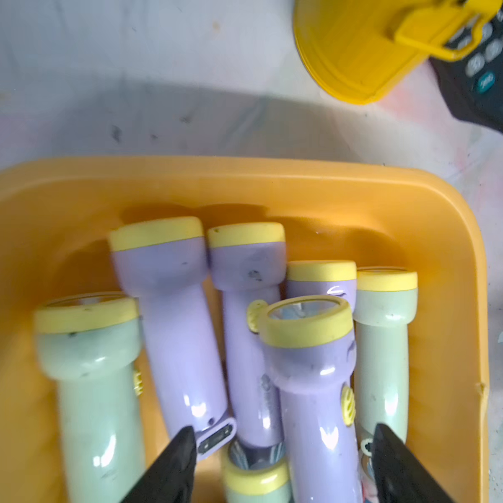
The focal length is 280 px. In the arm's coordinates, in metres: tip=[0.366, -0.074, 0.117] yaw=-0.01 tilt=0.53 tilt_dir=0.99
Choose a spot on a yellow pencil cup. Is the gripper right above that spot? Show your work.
Yellow pencil cup: pixel (361, 40)
Going straight down, the gripper lands at: (249, 364)
Gap right in the picture ≈ 0.059 m
Gap up in the picture ≈ 0.165 m
Picture right, in the arm's axes = (cos(yaw), sin(yaw)) = (cos(-0.01), sin(-0.01)) = (1.000, -0.010)
Picture up, in the arm's axes = (-sin(yaw), cos(yaw)) = (0.010, 1.000)
Move = gap right × picture right + gap up × picture up = 0.059 × (1.000, -0.010) + 0.165 × (0.010, 1.000) = (0.061, 0.164) m
New position = tip + move = (0.366, -0.074) + (0.061, 0.164) = (0.427, 0.090) m
Distance to move = √(0.061² + 0.164²) = 0.175 m
Lined up (within 0.02 m)? 0.175 ≥ 0.02, so no
